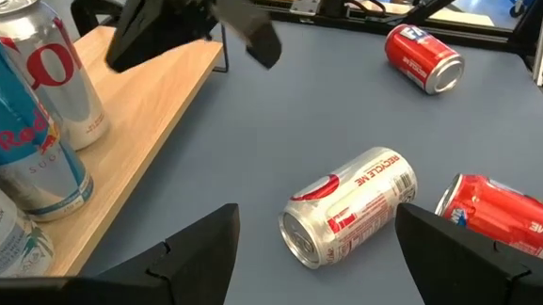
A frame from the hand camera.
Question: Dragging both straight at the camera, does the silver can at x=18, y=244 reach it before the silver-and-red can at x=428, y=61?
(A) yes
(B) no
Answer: (A) yes

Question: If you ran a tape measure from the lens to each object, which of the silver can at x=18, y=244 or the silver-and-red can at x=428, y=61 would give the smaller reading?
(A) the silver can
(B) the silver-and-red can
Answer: (A) the silver can

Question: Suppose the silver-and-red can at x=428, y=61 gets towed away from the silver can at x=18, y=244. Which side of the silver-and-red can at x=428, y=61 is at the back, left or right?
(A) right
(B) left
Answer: (B) left

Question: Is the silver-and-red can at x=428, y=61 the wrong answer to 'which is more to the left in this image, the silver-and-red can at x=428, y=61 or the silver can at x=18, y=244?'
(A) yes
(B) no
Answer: (A) yes

